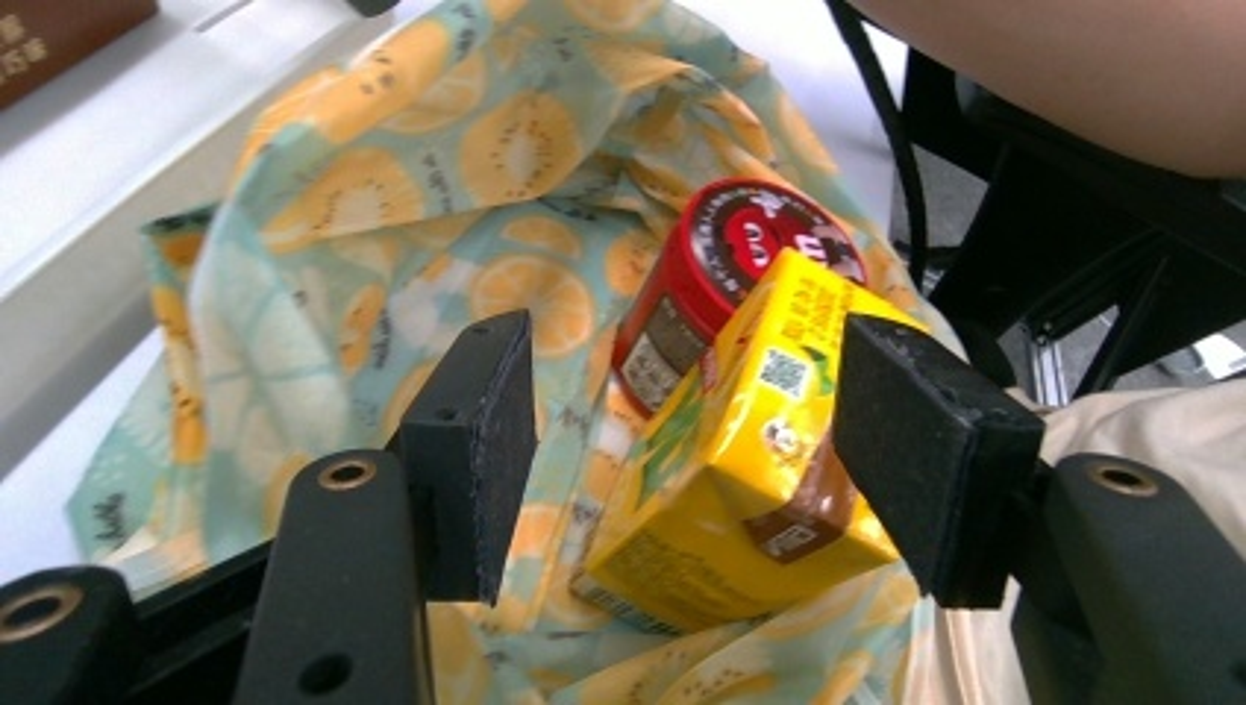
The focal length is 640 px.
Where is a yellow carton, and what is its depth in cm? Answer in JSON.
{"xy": [739, 527], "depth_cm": 12.7}
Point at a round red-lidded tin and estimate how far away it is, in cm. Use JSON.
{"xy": [744, 218], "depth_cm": 20.0}
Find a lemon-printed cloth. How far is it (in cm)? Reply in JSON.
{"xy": [474, 168], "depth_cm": 22.5}
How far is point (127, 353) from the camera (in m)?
0.197
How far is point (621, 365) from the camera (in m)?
0.236
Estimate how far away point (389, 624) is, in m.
0.050
